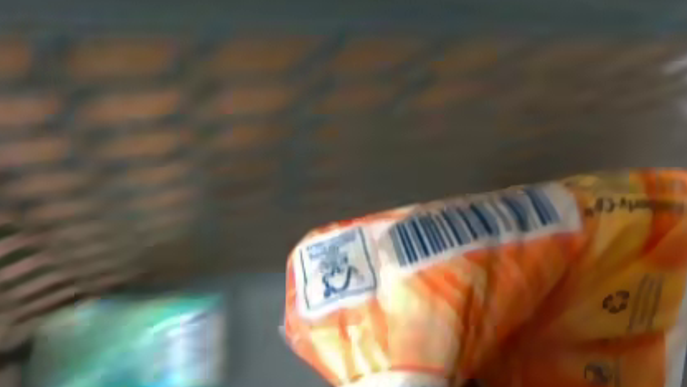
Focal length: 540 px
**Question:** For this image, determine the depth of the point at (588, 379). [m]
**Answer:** 0.092

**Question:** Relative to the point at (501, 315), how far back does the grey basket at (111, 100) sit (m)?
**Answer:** 0.103

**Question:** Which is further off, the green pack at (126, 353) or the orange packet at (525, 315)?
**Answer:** green pack

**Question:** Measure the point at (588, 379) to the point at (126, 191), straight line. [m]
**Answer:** 0.194

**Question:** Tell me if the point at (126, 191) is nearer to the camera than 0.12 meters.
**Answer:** no

